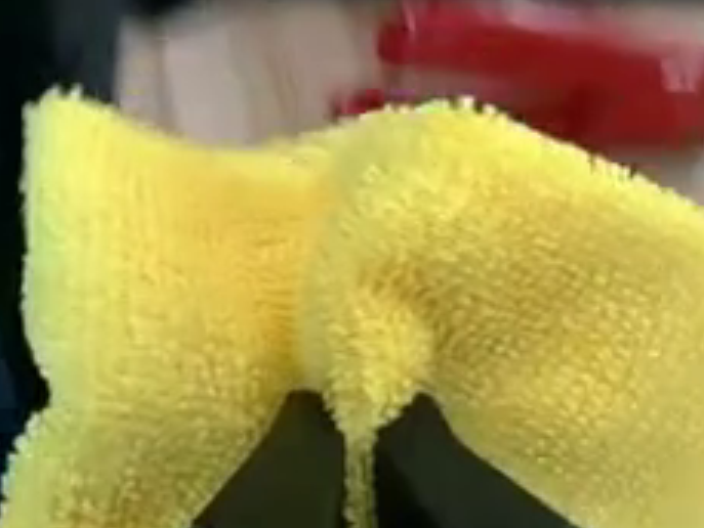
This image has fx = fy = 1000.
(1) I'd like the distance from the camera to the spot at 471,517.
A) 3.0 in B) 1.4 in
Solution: A
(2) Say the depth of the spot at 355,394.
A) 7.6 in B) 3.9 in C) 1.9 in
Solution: B
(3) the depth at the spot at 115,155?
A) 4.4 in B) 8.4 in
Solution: A
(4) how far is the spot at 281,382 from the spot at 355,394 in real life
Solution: 0.4 in
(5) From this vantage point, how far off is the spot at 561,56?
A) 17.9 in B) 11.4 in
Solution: A
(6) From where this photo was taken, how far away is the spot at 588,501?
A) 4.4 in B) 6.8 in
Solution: A
